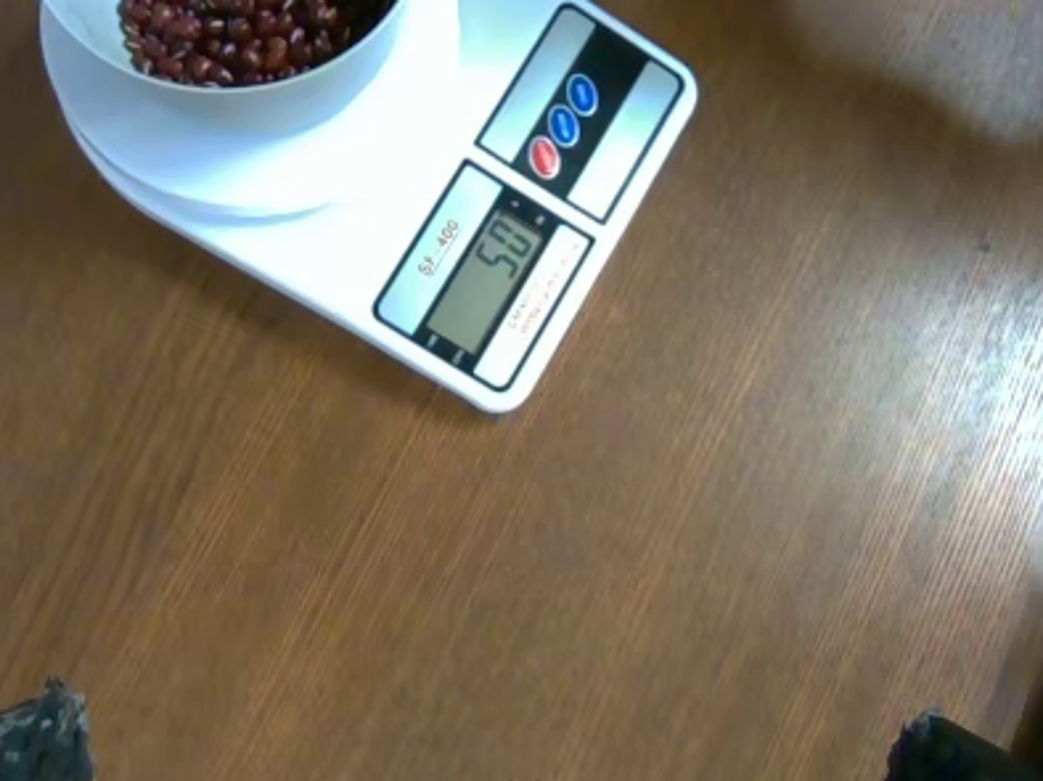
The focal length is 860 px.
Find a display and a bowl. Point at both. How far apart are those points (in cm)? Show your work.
Display: pixel (491, 274), depth ≈ 30.7 cm
Bowl: pixel (292, 104), depth ≈ 25.9 cm
Gap in the image plane ≈ 7.3 cm
Depth gap = 30.7 - 25.9 = 4.8 cm
Straight-line distance = √(gap in the image plane² + depth gap²) = √(7.3² + 4.8²) = 8.7 cm
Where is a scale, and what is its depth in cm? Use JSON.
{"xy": [432, 213], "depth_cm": 30.5}
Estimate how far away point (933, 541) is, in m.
0.320
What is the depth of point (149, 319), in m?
0.317
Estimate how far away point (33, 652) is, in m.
0.298
